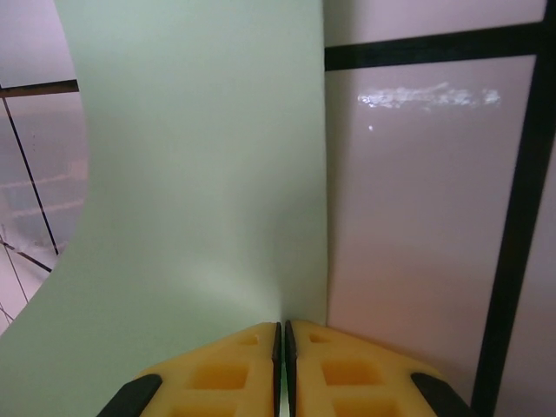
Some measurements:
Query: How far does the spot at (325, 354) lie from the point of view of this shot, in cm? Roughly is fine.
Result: Roughly 7 cm.
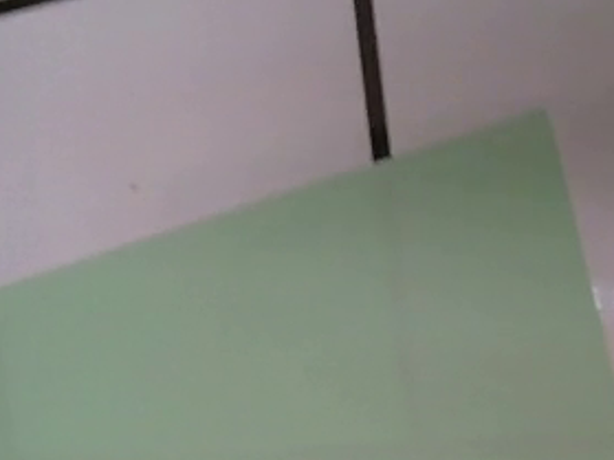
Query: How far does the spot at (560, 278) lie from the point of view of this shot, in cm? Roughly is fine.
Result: Roughly 15 cm.
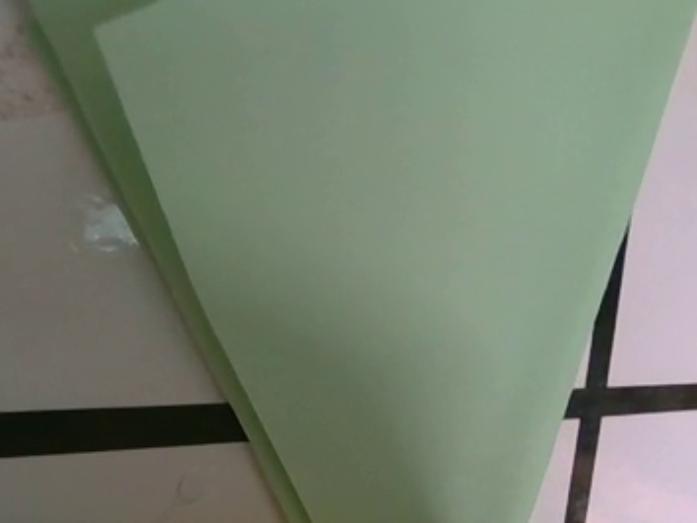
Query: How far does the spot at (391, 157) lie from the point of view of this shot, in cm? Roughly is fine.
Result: Roughly 8 cm.
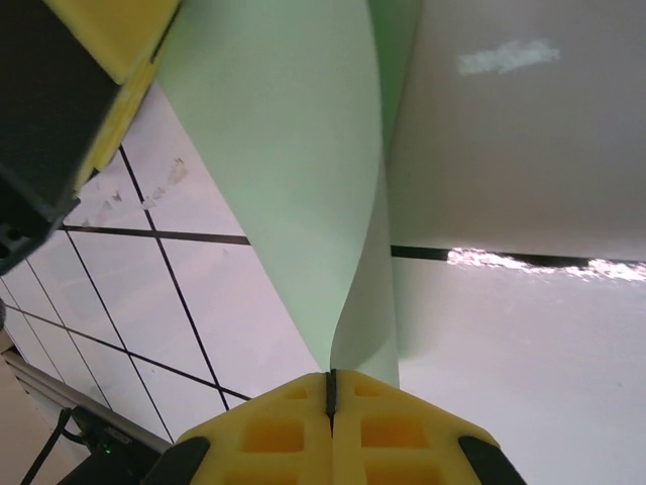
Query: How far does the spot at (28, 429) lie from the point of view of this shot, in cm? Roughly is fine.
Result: Roughly 61 cm.
